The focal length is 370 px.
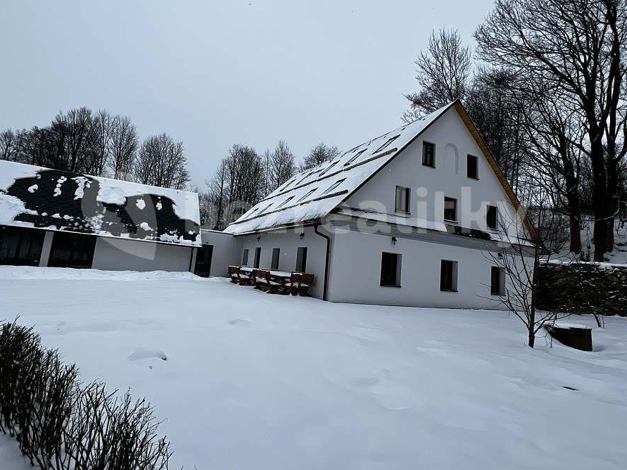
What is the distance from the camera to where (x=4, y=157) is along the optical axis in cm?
3411

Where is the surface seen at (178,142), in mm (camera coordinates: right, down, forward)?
(-13479, -9384, 35992)

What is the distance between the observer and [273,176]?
3886 cm

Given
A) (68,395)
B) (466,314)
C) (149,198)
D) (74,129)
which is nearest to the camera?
(68,395)

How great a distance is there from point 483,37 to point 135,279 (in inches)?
795

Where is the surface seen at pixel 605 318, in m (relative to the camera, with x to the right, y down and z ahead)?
(10.88, 3.03, 14.19)

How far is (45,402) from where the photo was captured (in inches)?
105

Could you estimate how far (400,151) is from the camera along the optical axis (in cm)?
1351

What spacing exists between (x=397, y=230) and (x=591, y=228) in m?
18.2

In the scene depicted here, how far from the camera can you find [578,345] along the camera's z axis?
773 cm

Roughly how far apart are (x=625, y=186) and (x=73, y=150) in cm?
4077

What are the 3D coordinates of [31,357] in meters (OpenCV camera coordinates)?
(-2.47, 1.06, 3.24)

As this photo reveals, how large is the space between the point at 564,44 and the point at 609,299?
11.9m

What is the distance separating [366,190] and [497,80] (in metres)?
10.8

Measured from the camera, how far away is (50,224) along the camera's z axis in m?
18.4

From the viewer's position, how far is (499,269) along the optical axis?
1626 centimetres

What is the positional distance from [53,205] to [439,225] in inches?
769

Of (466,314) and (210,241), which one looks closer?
(466,314)

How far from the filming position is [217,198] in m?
40.2

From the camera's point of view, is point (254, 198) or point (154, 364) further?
point (254, 198)

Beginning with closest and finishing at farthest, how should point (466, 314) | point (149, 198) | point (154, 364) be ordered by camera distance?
point (154, 364), point (466, 314), point (149, 198)

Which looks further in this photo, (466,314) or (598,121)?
(598,121)

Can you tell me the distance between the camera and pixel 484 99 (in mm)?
22826
